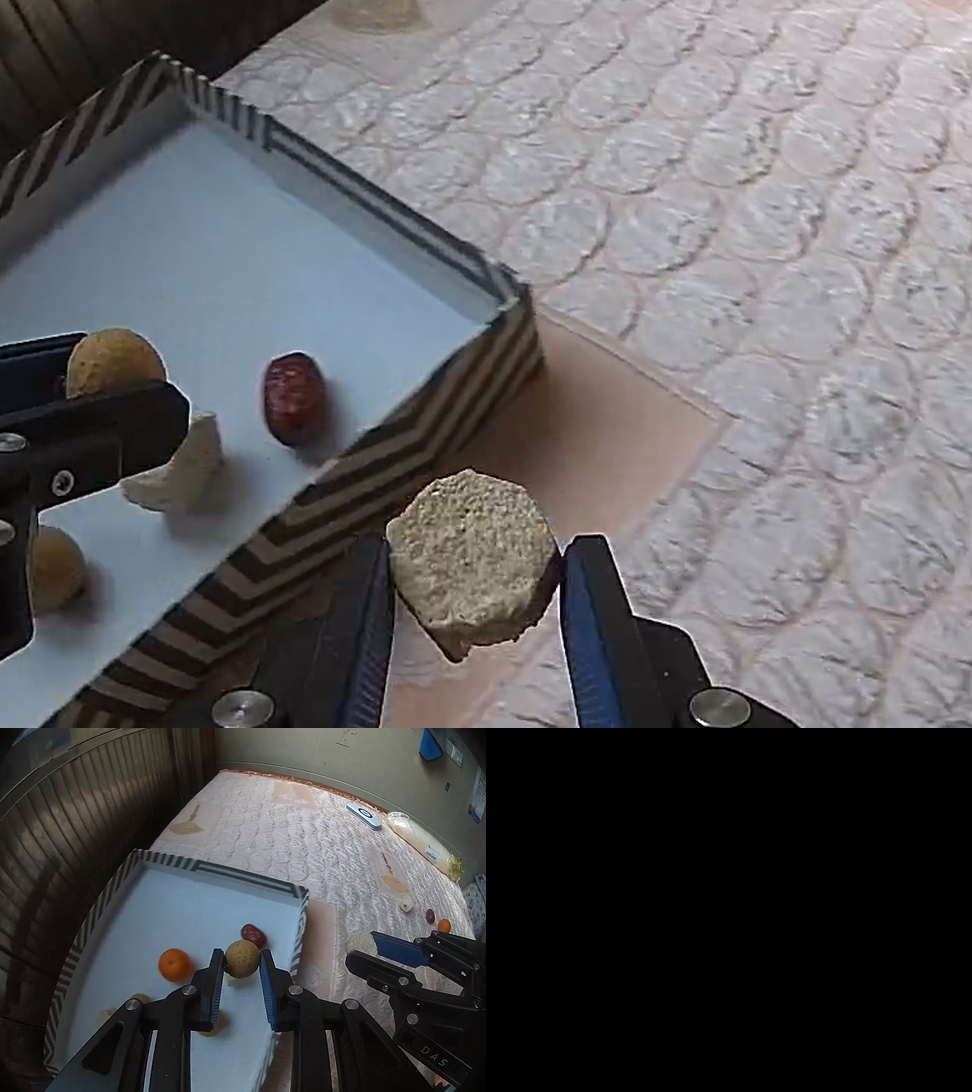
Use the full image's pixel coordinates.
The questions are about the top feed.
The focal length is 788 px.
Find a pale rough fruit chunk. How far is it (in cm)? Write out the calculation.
Pixel: (469, 573)
Edges: (407, 612), (541, 507)
Apparent size = √((541 - 407)² + (612 - 507)²) = 170 px
Real size ≈ 2.6 cm
Depth = focal length × real size / apparent size = 788 × 2.6 / 170 = 12.1 cm
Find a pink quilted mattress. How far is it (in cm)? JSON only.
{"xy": [838, 247], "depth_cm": 22.7}
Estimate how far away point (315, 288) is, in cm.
25.6
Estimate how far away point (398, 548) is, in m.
0.121
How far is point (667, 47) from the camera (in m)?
0.298
